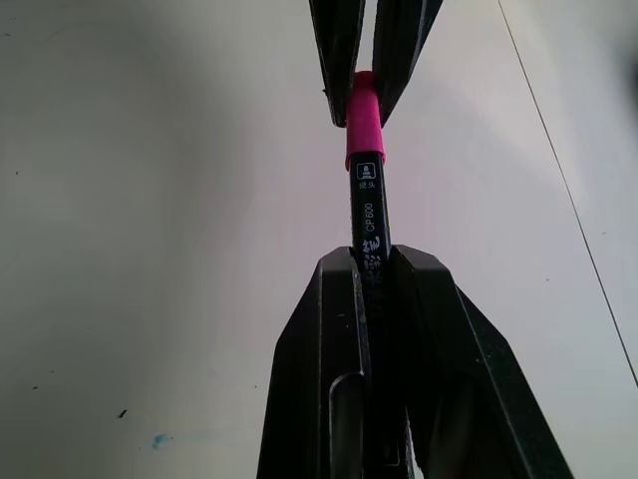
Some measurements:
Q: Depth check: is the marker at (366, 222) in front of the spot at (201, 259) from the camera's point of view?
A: yes
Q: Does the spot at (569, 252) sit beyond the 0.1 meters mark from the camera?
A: yes
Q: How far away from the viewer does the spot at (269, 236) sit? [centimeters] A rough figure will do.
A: I'd estimate 15 centimeters.
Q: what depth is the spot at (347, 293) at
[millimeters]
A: Looks like 70 millimeters.
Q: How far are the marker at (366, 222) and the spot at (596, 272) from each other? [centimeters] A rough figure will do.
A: ~19 centimeters
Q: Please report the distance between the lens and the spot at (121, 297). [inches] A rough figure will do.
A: Estimated at 5 inches.
